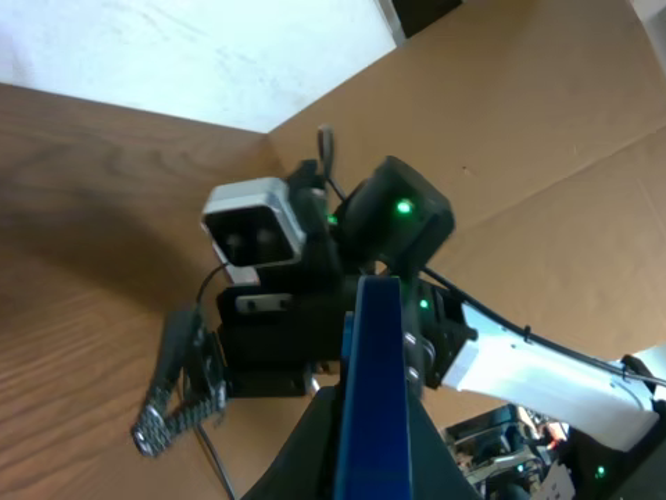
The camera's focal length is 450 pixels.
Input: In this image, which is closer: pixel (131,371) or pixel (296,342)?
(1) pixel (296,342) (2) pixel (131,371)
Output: (1)
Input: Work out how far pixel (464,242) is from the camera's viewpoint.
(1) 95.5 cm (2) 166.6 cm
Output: (1)
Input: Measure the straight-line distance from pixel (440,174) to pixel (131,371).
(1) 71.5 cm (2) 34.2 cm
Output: (1)
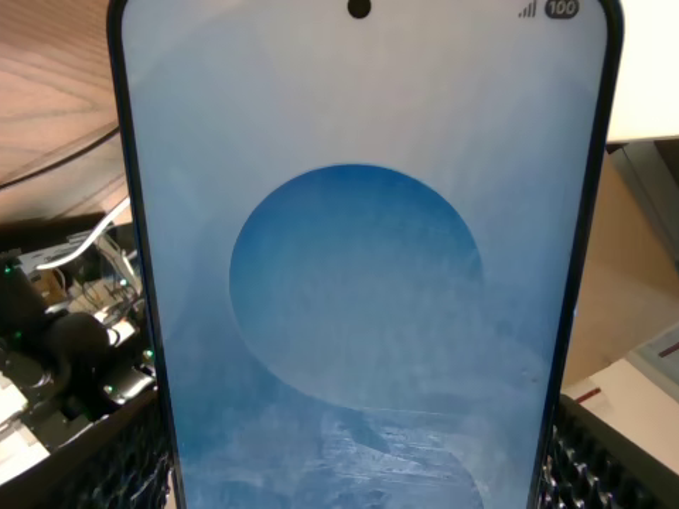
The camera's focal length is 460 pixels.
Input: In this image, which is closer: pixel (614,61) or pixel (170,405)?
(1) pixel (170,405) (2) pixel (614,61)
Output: (2)
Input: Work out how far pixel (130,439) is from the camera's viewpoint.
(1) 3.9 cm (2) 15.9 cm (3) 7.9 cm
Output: (3)
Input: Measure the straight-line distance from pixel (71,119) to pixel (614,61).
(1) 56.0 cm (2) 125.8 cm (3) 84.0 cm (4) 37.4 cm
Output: (4)
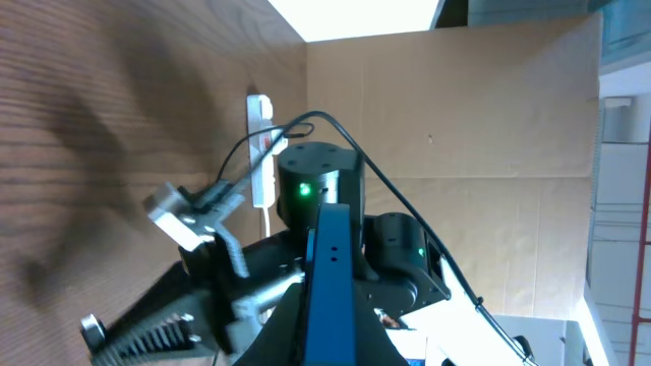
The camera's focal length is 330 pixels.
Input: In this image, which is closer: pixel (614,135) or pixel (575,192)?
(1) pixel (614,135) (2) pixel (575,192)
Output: (2)
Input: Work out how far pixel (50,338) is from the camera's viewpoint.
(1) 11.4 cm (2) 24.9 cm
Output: (2)
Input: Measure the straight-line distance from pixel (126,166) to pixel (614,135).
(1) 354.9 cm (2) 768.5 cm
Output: (1)
